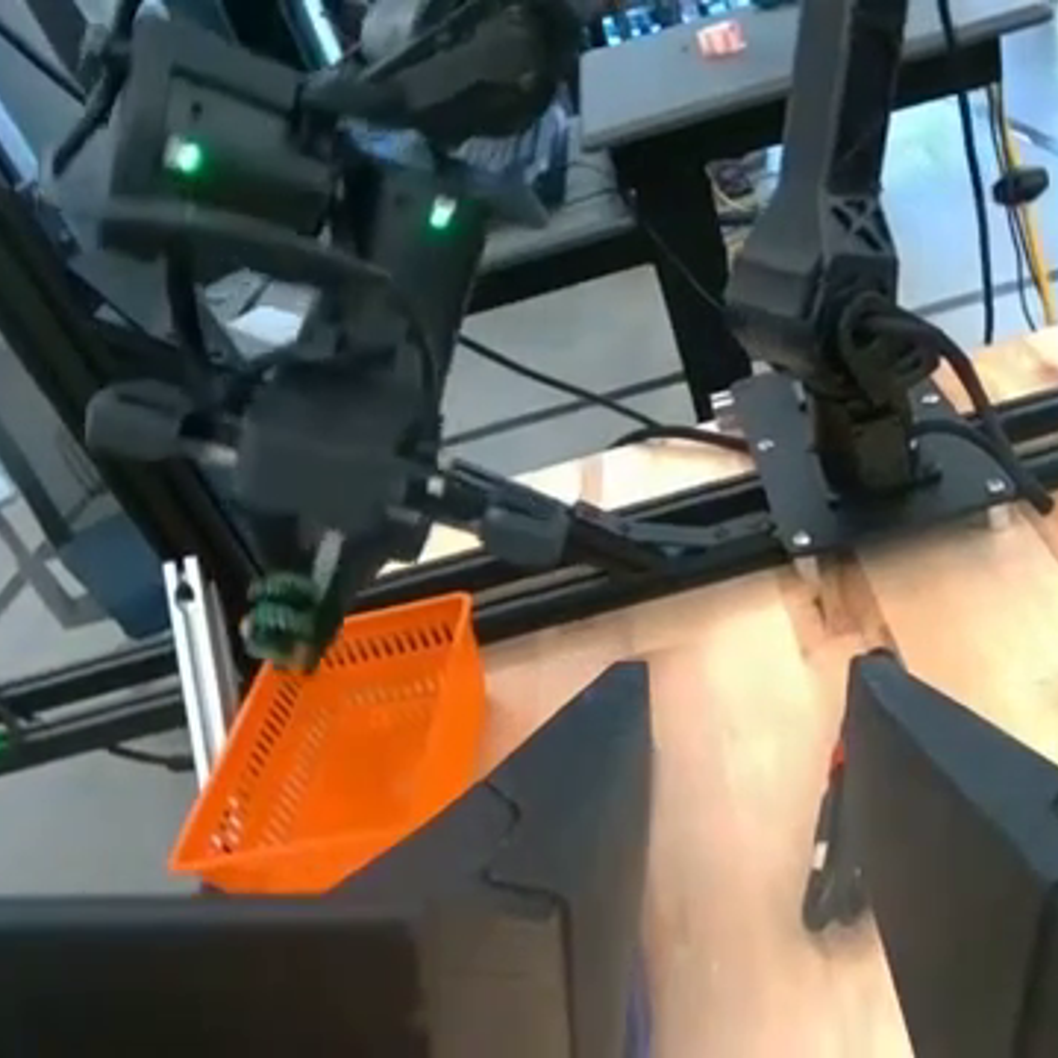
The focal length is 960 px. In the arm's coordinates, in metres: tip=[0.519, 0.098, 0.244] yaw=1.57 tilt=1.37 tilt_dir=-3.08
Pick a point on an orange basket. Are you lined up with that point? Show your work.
Orange basket: pixel (351, 753)
Spot straight below the gripper: below the picture
Offset right in the picture ~ -0.246 m
Offset up in the picture ~ 0.274 m
Picture right, in the arm's axes = (cos(yaw), sin(yaw)) = (cos(1.57), sin(1.57)) = (0.001, 1.000)
Picture up, in the arm's axes = (-sin(yaw), cos(yaw)) = (-1.000, 0.001)
Move = offset right * picture right + offset up * picture up = -0.246 * (0.001, 1.000) + 0.274 * (-1.000, 0.001) = (-0.274, -0.246) m
Goal = tip + move = (0.519, 0.098) + (-0.274, -0.246) = (0.245, -0.148) m
Length of the move = sqrt((-0.274)**2 + (-0.246)**2) = 0.368 m
Lined up (within 0.02 m)? 0.368 >= 0.02, so no
